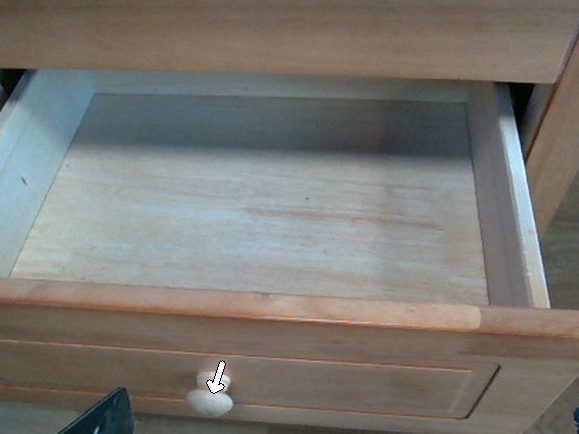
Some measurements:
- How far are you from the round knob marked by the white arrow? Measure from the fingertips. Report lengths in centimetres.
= 20.0
